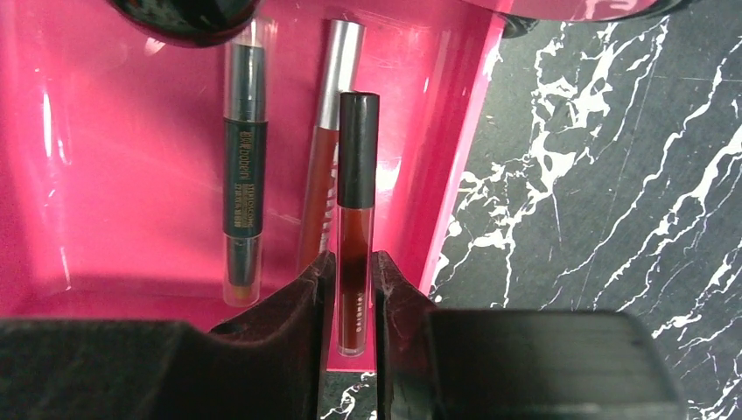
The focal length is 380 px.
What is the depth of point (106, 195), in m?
0.165
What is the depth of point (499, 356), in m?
0.031
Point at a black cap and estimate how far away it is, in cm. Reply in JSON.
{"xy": [359, 104], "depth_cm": 11.9}
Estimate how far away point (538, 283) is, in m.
0.225
